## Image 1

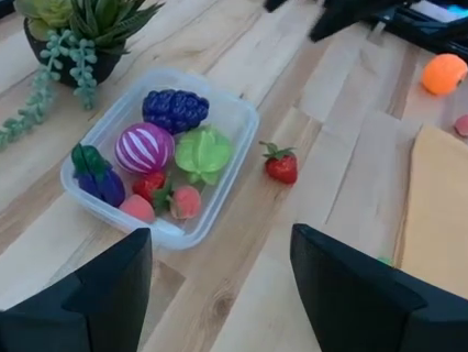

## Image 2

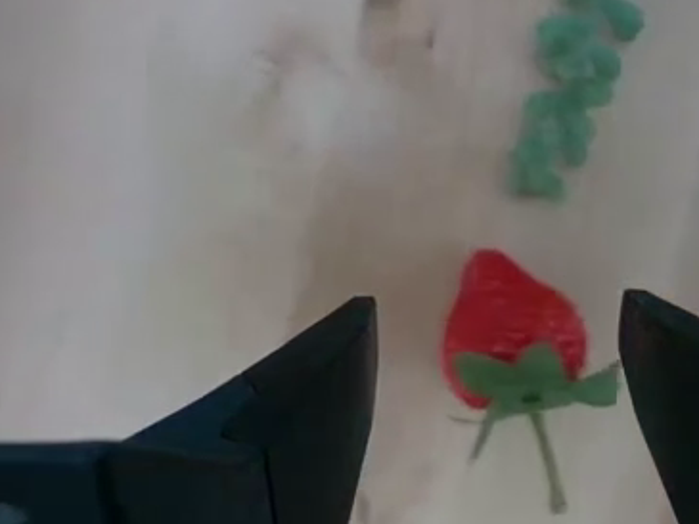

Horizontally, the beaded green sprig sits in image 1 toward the left.
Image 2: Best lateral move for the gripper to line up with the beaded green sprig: right.
